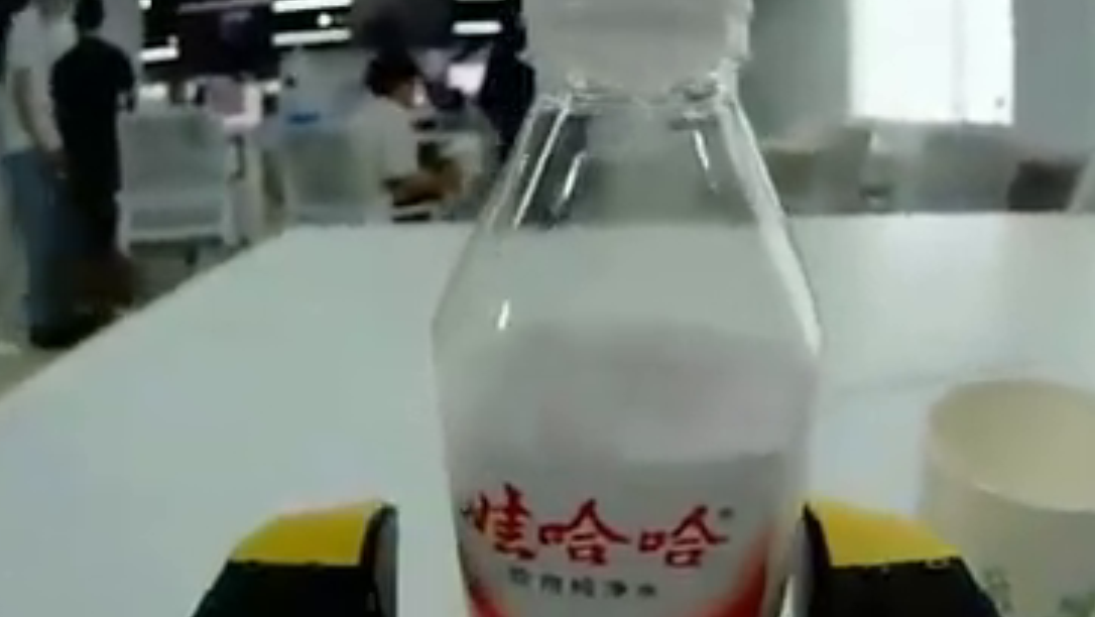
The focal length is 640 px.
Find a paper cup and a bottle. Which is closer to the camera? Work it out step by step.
Paper cup: at (1051, 473), depth: about 12.3 cm
Bottle: at (627, 322), depth: about 7.2 cm
Depths: 7.2 < 12.3
Answer: bottle
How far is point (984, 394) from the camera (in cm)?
14.4
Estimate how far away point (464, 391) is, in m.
0.077
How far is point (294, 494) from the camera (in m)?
0.230
